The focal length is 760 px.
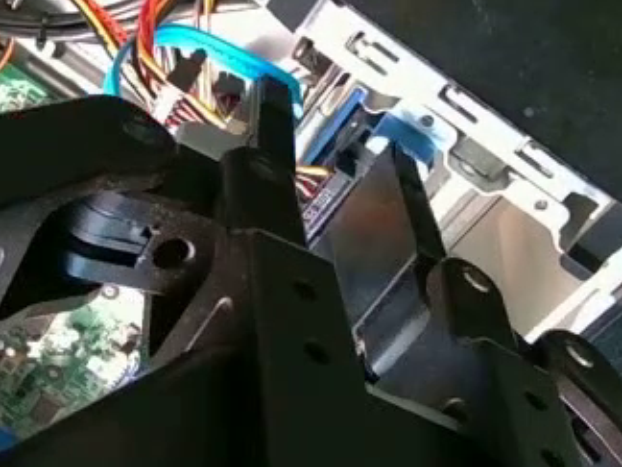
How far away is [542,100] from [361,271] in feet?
0.183

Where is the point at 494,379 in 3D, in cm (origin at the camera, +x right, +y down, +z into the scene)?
(2.3, 1.8, 9.7)

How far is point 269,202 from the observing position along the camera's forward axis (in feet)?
0.369

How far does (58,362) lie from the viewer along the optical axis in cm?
43.4

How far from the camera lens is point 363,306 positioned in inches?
5.58

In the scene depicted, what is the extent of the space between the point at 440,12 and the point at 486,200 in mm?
209

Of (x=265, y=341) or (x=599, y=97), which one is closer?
(x=265, y=341)

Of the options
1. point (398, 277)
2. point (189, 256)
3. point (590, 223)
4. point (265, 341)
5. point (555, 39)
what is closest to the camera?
point (265, 341)

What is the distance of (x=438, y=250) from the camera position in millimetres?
136

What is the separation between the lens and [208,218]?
112 millimetres

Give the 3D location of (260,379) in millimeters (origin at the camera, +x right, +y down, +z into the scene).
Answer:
(-5, 14, 76)

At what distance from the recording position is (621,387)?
12.2cm

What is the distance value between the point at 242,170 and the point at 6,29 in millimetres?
219

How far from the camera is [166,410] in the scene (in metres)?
0.075

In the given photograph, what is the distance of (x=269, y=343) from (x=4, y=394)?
1.384ft

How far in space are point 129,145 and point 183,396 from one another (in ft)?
0.140

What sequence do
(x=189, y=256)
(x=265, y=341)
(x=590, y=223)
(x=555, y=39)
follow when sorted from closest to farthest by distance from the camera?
(x=265, y=341), (x=189, y=256), (x=555, y=39), (x=590, y=223)

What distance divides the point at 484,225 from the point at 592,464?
0.247 meters

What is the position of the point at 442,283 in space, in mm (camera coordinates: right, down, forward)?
(21, 8, 123)

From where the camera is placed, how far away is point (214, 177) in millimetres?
120

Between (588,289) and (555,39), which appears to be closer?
(555,39)

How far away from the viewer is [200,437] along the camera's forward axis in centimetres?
7.4
